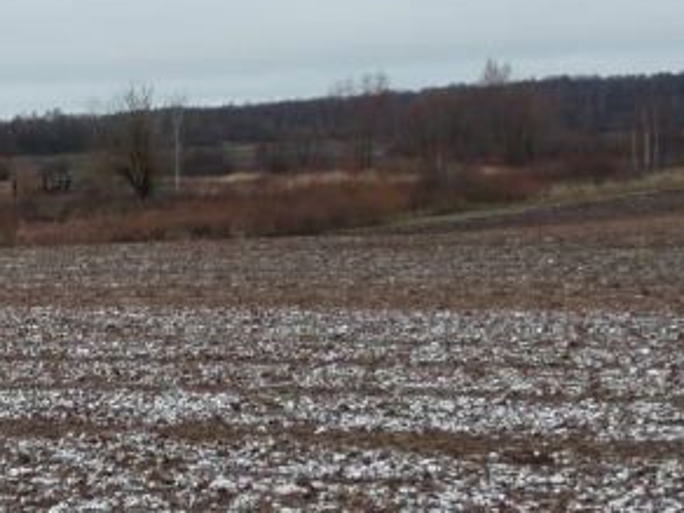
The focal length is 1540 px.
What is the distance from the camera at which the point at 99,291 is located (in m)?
25.5

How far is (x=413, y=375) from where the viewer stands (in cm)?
1593

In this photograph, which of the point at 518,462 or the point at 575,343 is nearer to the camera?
the point at 518,462

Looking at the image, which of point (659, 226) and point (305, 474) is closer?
point (305, 474)

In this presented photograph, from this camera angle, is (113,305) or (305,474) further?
(113,305)

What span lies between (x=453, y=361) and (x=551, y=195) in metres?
49.1

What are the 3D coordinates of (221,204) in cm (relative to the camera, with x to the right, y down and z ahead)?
(-401, -169, 5060)

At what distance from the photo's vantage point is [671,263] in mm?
28356

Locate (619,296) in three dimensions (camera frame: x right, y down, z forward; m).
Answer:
(3.87, 0.54, 22.95)

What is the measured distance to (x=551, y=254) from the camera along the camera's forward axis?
103 feet

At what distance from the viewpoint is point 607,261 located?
29.2 m

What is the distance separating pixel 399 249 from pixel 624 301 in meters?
13.2

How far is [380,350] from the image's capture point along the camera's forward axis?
17.8 m

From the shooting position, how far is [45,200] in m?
64.1

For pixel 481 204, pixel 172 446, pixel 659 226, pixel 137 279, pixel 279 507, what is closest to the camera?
pixel 279 507

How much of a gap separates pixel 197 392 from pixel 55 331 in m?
5.43

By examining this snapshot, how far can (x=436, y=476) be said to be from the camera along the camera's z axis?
1137 centimetres

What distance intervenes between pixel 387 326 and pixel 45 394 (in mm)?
5941

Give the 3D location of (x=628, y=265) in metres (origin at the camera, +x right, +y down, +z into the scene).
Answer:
(4.91, 0.13, 28.08)

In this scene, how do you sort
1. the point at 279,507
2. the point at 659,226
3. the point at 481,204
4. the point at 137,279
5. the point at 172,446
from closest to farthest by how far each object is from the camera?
the point at 279,507, the point at 172,446, the point at 137,279, the point at 659,226, the point at 481,204

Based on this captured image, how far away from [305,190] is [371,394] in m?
40.5

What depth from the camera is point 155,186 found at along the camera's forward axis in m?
77.0

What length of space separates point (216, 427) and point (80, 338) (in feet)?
20.8
